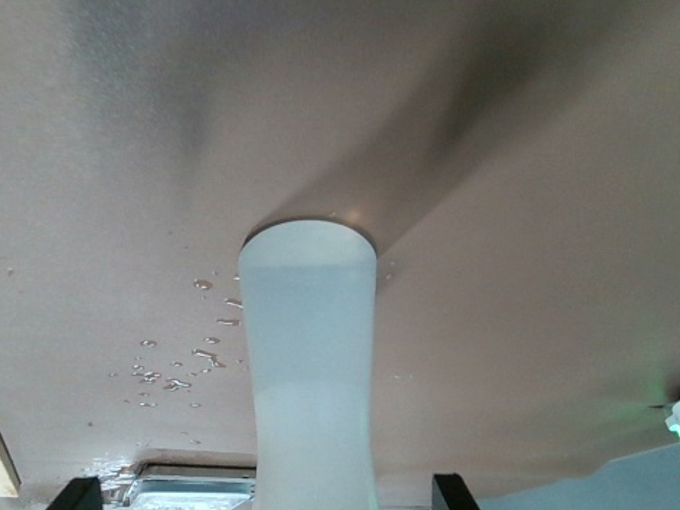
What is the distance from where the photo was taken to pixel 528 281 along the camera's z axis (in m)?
0.33

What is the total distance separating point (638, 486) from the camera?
143.5cm

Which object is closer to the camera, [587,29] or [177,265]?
[587,29]

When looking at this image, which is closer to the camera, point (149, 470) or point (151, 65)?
point (151, 65)

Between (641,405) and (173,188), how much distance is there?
0.54 m

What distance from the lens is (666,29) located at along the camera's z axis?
0.19 meters

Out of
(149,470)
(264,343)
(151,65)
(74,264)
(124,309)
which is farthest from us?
(149,470)

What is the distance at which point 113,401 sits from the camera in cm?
47.9

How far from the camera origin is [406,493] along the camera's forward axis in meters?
1.01

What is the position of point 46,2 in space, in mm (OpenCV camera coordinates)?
(-88, -75, 163)

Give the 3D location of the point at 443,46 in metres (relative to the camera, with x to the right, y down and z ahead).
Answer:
(0.034, -0.069, 0.189)

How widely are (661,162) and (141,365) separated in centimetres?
35.1

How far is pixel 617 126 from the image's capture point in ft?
0.74

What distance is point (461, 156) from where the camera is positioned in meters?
0.24

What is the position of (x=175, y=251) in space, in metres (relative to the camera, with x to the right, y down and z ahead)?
(-0.085, -0.002, 0.282)

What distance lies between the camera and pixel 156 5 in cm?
16.8

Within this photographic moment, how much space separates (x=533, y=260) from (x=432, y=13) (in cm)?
17.2

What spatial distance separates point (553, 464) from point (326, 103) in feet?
2.60

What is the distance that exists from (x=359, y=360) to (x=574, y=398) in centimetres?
37.4

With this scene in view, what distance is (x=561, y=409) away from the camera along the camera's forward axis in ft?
1.89

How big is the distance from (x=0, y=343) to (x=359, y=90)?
1.018 feet

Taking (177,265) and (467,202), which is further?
(177,265)

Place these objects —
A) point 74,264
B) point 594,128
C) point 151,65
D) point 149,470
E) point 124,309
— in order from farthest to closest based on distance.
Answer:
point 149,470
point 124,309
point 74,264
point 594,128
point 151,65
